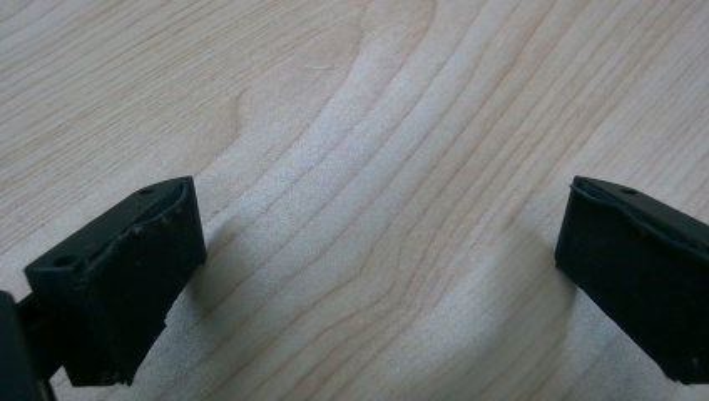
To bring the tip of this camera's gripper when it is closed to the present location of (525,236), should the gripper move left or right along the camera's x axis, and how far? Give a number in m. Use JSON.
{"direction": "right", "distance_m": 0.036}

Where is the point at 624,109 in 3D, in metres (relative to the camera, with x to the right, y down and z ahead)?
(0.085, -0.029, 0.113)

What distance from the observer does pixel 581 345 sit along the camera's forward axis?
0.087 meters

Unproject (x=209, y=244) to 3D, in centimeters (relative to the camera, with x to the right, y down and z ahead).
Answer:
(-3.8, 1.2, 9.6)

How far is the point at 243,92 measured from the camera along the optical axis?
11.5cm

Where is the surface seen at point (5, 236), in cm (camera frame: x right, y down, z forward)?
(-9.3, 0.9, 9.6)

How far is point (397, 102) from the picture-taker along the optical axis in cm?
11.4

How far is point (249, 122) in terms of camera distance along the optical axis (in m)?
0.110

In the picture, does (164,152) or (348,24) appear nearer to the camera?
(164,152)

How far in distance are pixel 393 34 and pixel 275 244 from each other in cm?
8.2

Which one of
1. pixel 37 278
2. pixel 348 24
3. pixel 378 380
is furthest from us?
pixel 348 24

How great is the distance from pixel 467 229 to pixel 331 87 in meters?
0.061

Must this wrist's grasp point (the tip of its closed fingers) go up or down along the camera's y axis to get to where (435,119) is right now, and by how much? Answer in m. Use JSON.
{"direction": "up", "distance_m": 0.027}

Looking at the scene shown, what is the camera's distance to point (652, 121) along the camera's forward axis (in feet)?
0.367

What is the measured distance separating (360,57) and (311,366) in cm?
9.4

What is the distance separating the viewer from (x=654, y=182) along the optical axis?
10.4 cm

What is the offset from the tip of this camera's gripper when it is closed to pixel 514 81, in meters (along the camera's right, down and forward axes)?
(0.042, -0.041, 0.006)

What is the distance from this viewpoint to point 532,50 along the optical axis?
12.2 centimetres

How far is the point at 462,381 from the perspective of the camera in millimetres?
84

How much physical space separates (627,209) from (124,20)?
159 millimetres

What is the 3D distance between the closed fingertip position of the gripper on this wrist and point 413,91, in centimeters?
3.8

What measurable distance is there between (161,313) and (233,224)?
1.31 inches

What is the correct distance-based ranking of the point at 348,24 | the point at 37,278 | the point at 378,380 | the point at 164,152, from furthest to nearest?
1. the point at 348,24
2. the point at 164,152
3. the point at 378,380
4. the point at 37,278

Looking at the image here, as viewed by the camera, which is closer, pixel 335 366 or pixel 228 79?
pixel 335 366

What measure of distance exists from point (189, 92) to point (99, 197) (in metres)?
0.041

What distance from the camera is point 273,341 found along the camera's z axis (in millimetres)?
87

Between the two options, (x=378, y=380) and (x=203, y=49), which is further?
(x=203, y=49)
